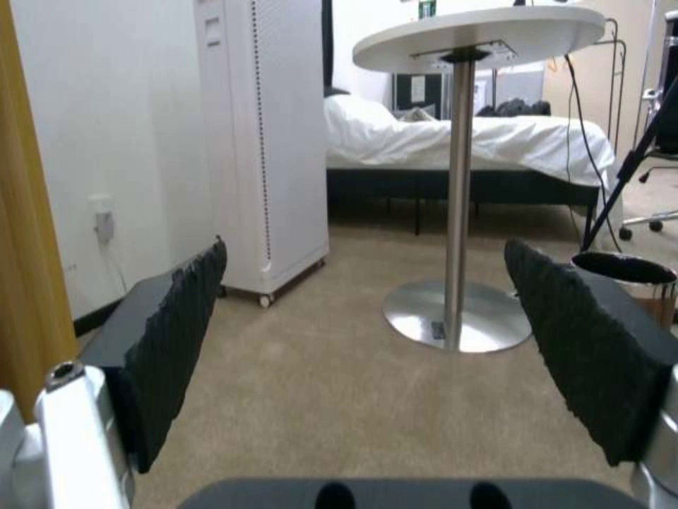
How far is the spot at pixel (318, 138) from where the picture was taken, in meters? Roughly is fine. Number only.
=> 1.54
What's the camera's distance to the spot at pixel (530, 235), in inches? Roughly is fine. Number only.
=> 78
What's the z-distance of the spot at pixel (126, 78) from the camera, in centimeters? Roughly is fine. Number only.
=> 132
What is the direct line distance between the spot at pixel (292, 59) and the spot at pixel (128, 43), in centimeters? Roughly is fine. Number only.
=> 64
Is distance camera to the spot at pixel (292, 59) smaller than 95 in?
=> yes
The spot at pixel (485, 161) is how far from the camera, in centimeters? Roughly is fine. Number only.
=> 186
